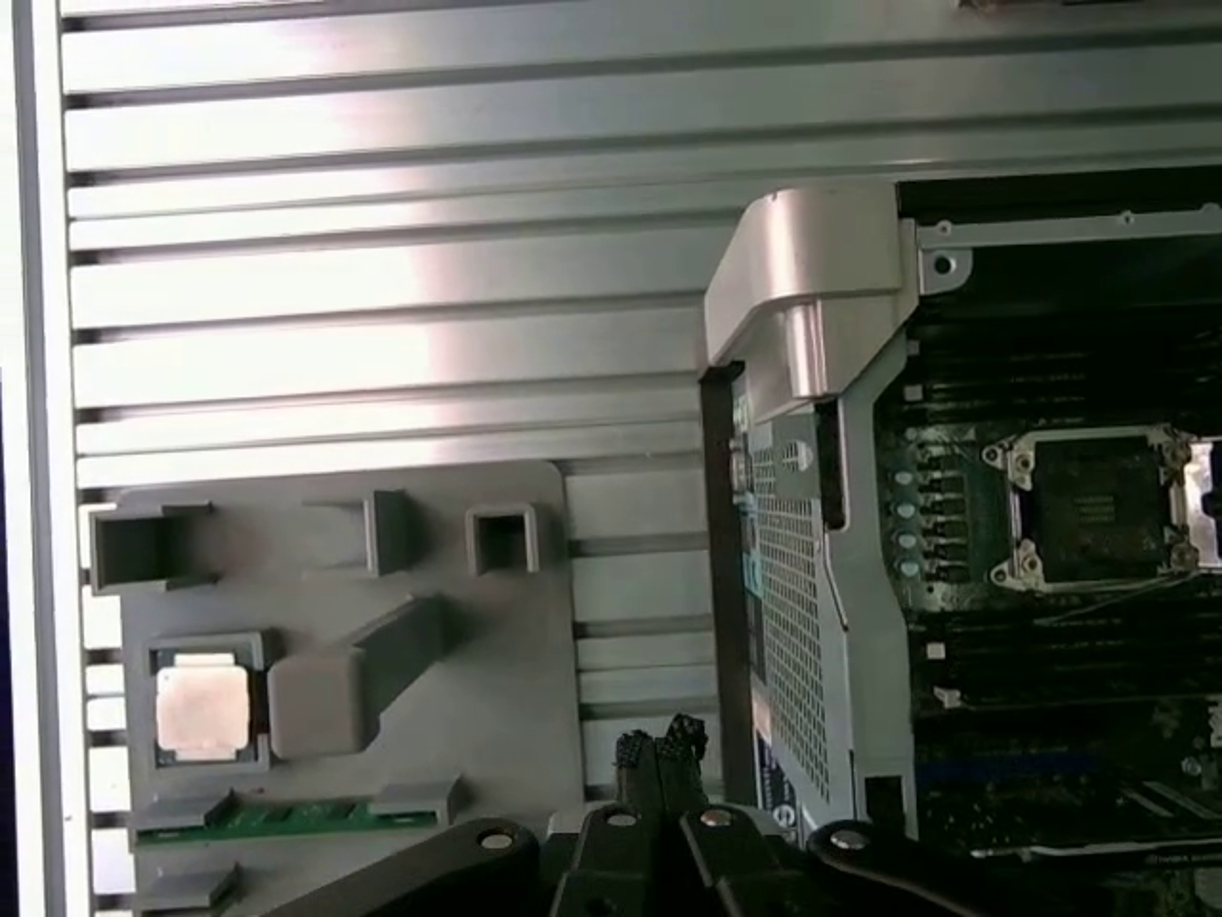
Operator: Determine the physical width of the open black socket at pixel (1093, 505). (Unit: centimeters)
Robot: 6.6 centimeters
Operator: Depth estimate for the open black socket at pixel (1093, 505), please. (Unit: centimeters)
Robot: 34.7 centimeters
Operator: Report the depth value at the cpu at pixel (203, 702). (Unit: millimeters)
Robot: 348 millimeters
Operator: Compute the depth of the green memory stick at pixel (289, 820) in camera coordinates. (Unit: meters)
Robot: 0.343 meters
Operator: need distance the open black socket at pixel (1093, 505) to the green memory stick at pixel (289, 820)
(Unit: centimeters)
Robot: 39.7 centimeters
